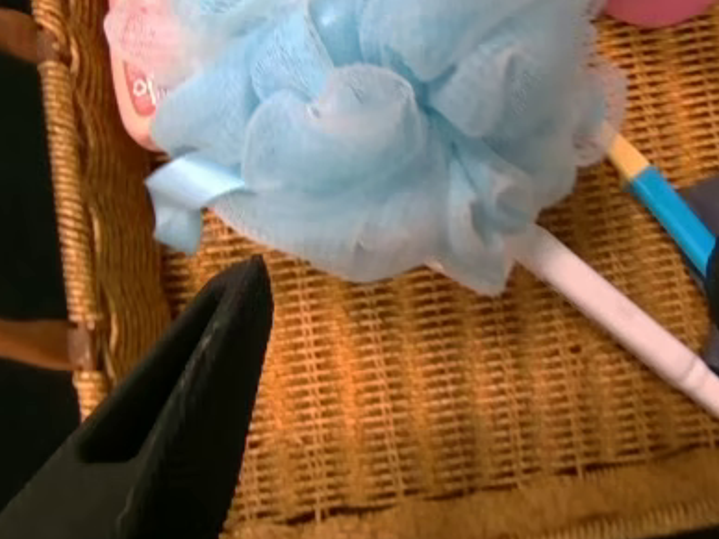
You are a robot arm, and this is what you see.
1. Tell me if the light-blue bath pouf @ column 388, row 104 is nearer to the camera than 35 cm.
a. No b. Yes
b. Yes
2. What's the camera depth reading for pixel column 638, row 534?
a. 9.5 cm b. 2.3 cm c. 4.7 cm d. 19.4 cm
d. 19.4 cm
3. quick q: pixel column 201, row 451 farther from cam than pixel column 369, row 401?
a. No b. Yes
a. No
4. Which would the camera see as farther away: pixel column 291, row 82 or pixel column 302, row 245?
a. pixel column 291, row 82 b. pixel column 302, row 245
b. pixel column 302, row 245
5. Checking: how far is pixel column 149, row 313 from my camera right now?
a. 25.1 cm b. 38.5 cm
a. 25.1 cm
